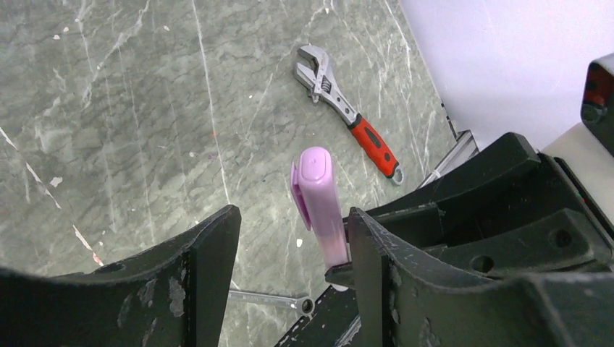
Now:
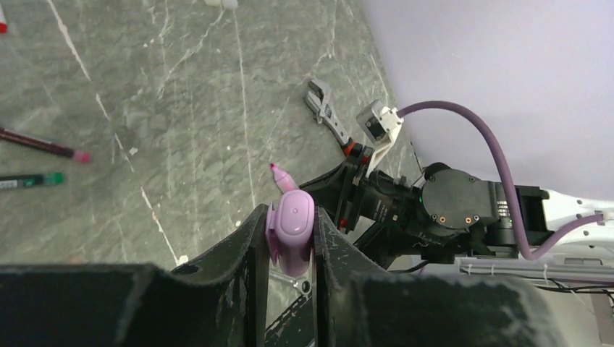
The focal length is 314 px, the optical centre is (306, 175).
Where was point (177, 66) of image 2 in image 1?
[108, 58]
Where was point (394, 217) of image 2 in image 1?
moved
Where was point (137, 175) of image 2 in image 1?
[66, 211]
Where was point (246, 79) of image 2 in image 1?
[210, 60]
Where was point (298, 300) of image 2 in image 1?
[299, 321]
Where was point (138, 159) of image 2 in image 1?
[65, 190]
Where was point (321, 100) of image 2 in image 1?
[315, 71]
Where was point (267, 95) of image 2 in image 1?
[241, 76]
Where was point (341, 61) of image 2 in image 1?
[343, 14]
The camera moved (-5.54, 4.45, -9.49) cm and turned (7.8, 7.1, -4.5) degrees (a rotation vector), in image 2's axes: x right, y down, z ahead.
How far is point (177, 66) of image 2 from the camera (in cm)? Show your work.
Same point in image 1: (108, 58)
Lens distortion: small
With the camera's turn undone = (108, 58) rotated by (-7.8, -7.1, 4.5) degrees = (69, 80)
Shift in x = 69 - 177 = -108 px
Pixels from centre = 69 - 306 = -237 px
Depth = (focal length · move right - pixels from centre · move ahead) / shift = (314 · (-5.54) - (-237) · (-9.49)) / (-108) = (-1739.56 - 2249.13) / (-108) = -3988.69 / (-108) = 36.9 cm
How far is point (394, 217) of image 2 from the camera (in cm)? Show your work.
Same point in image 1: it moved, so can't triangulate
Estimated depth ≈ 36.2 cm
